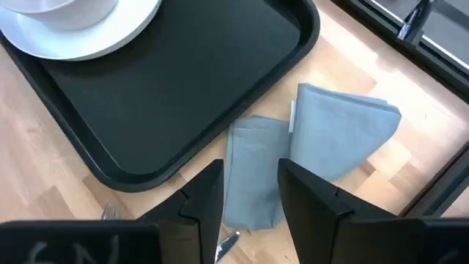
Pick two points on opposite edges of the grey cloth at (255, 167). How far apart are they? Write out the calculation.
Physical size ≈ 13.3 cm
Endpoints: (251, 229), (260, 116)
Size in pixels = √((260 − 251)² + (229 − 116)²) = 113 px
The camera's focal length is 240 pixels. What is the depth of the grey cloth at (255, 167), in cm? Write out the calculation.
Depth = focal length × physical size / size in pixels = 240 × 13.3 / 113 = 28.2 cm
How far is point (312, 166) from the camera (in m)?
0.25
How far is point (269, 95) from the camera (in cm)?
31.6
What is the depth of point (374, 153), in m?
0.28
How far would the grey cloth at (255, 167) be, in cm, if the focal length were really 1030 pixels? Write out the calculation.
Depth = focal length × physical size / size in pixels = 1030 × 13.3 / 113 = 121.2 cm
